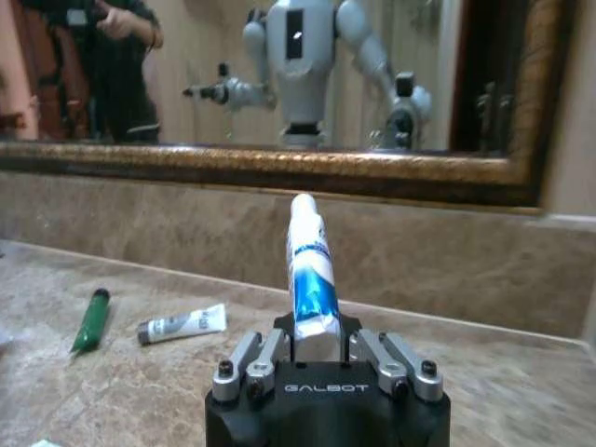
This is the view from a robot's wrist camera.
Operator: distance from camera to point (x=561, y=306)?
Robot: 390mm
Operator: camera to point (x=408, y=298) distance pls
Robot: 448mm
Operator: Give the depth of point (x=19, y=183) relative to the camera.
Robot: 649mm
